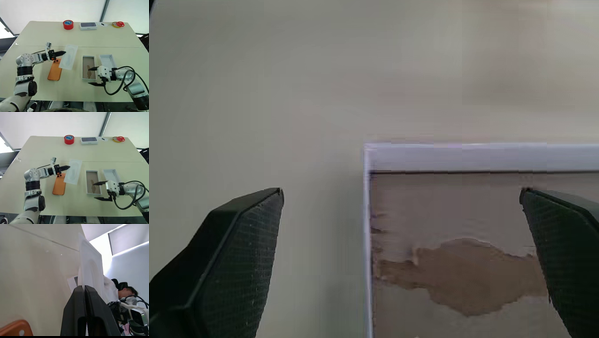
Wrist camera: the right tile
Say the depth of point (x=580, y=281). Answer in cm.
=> 7.3 centimetres.
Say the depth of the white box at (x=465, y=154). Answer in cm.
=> 16.7 centimetres.
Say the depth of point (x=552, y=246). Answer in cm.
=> 8.5 centimetres.
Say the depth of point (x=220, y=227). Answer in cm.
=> 6.8 centimetres.
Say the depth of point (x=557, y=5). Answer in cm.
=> 23.7 centimetres.
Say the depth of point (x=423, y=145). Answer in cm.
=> 16.8 centimetres.
